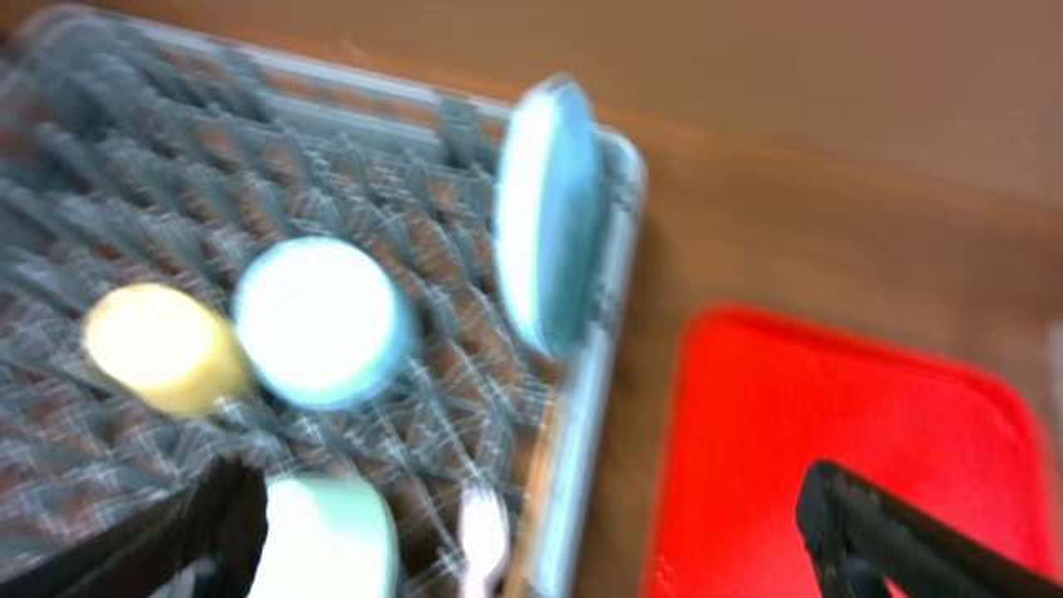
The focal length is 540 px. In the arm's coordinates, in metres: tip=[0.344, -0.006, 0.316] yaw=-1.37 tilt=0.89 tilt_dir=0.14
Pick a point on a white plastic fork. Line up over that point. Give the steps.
White plastic fork: pixel (485, 520)
Where the gripper would land: (497, 531)
Error right in the image ≈ -0.007 m
Error up in the image ≈ 0.006 m
Image right, in the arm's axes = (cos(yaw), sin(yaw)) = (cos(-1.37), sin(-1.37)) = (0.199, -0.980)
Image up, in the arm's axes = (-sin(yaw), cos(yaw)) = (0.980, 0.199)
Move = error right × image right + error up × image up = -0.007 × (0.199, -0.980) + 0.006 × (0.980, 0.199) = (0.004, 0.008) m
New position = tip + move = (0.344, -0.006) + (0.004, 0.008) = (0.348, 0.002) m
Length of the move = √(0.004² + 0.008²) = 0.009 m
Already lined up (within 0.02 m)? 0.009 < 0.02, so yes
